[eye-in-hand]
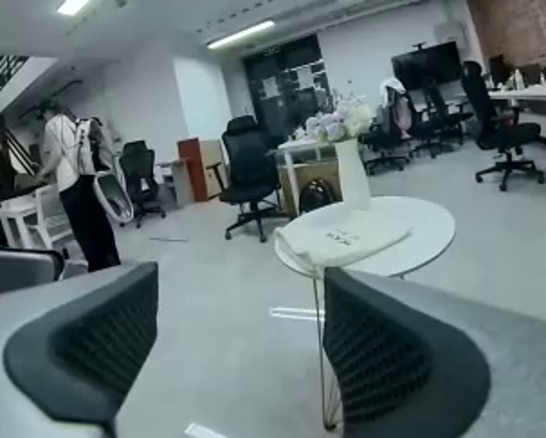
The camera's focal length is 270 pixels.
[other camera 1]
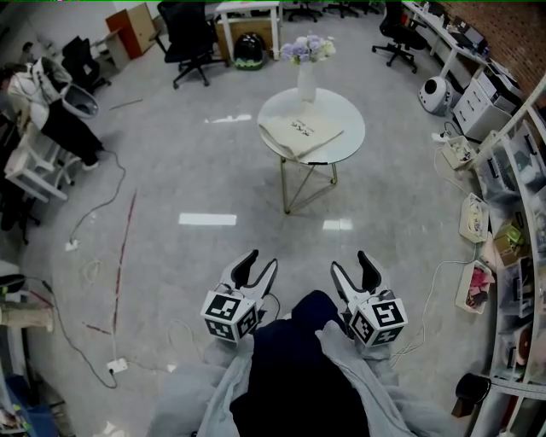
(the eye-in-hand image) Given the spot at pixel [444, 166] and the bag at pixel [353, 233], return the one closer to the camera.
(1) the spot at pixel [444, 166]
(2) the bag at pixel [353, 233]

2

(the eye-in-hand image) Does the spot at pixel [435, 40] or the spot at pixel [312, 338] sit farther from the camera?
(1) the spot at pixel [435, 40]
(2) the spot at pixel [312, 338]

1

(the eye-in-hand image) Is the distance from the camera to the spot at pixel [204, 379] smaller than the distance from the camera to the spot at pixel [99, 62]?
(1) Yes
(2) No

1

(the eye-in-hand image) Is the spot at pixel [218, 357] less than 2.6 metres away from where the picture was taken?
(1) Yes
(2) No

1

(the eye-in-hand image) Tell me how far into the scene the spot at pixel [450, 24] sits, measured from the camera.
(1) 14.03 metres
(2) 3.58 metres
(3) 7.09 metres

2

